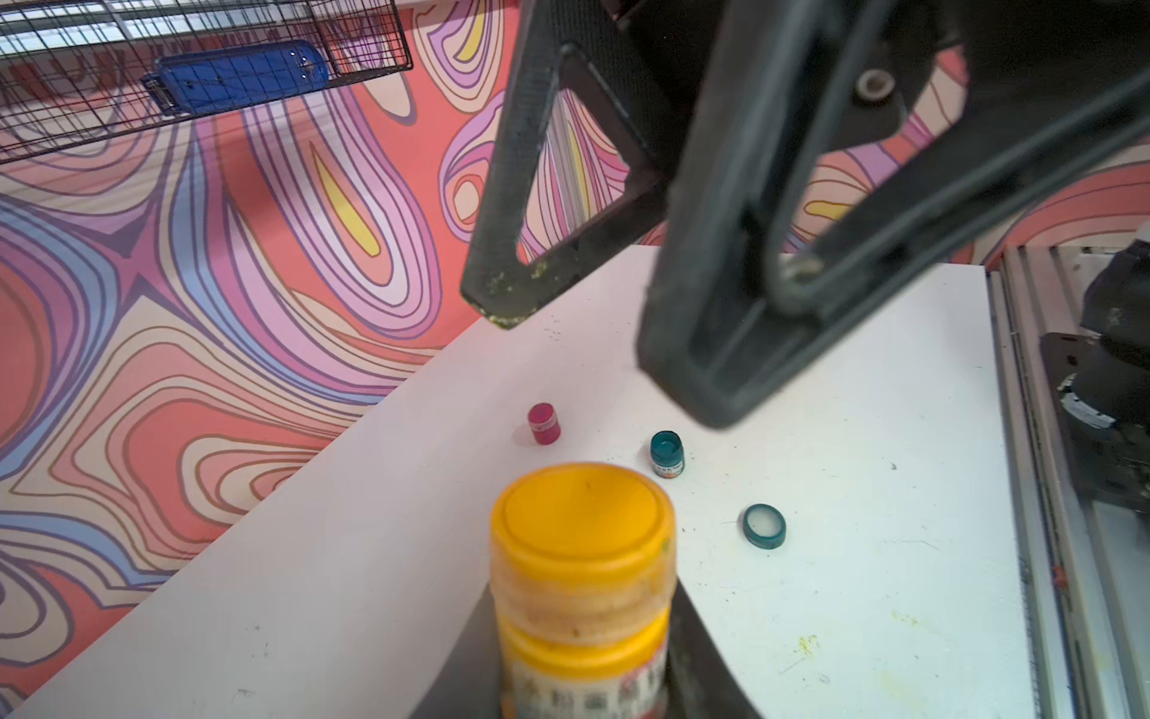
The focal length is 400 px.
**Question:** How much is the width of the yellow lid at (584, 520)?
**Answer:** 0.030 m

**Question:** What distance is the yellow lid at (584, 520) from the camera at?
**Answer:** 0.068 m

